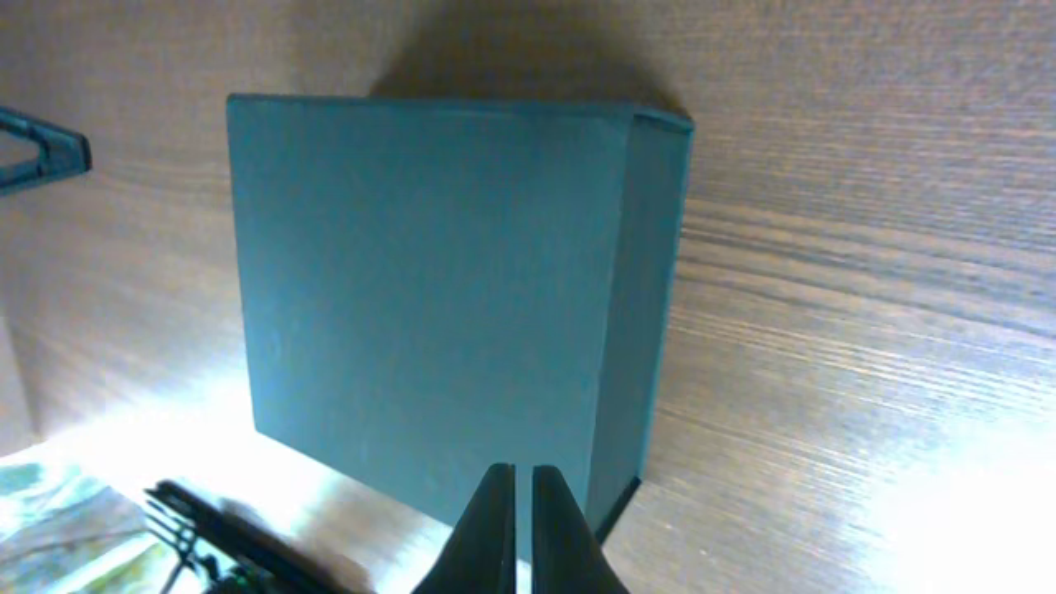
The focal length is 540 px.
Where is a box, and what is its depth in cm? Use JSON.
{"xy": [456, 225], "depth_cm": 20.0}
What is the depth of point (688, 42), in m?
0.22
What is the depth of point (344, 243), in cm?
23.2
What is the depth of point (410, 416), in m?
0.24
